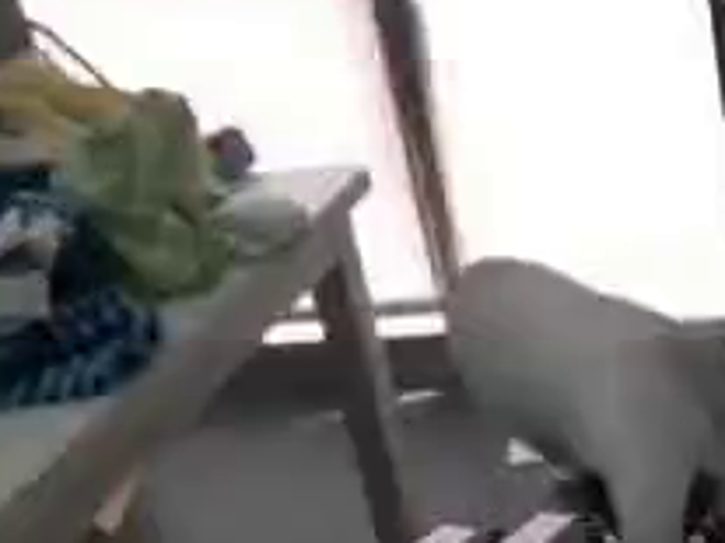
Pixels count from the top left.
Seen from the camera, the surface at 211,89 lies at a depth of 2.32 meters.
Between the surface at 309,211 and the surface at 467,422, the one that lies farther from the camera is the surface at 467,422.
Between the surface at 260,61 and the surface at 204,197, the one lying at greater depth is the surface at 260,61.
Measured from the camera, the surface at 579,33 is 1.96 meters away.
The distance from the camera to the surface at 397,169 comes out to 2.23 meters.
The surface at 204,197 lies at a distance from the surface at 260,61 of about 1.34 meters.
